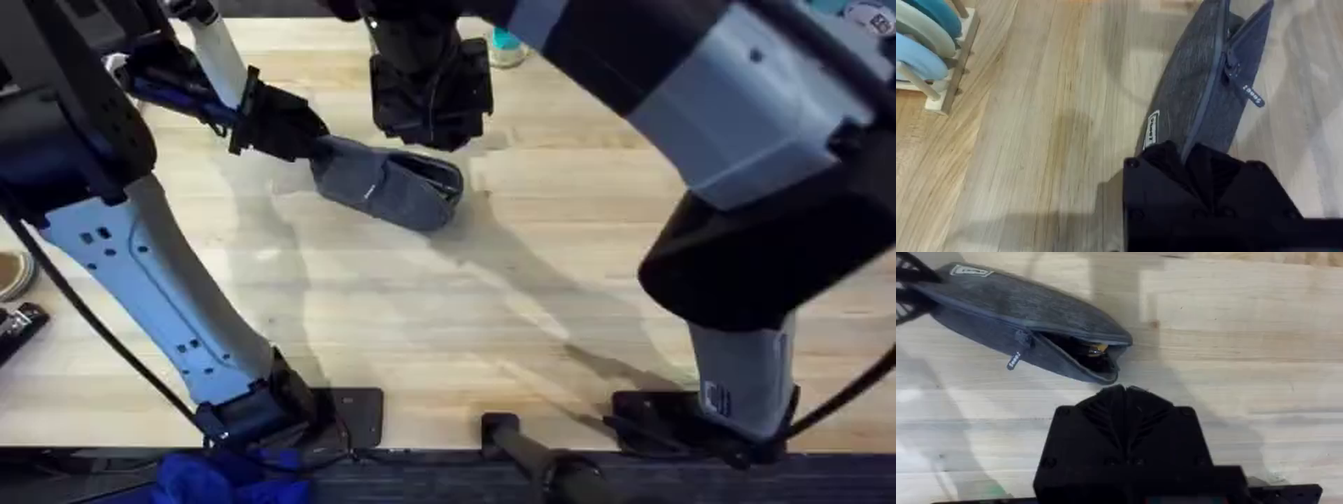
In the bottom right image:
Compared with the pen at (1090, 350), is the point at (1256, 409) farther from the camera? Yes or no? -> yes
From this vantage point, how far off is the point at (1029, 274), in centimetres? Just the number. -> 30.8
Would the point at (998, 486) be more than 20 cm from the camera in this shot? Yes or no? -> yes
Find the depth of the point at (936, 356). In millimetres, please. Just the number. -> 330
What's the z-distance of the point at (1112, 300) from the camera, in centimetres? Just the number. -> 32.9
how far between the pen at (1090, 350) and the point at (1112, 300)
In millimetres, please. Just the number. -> 72
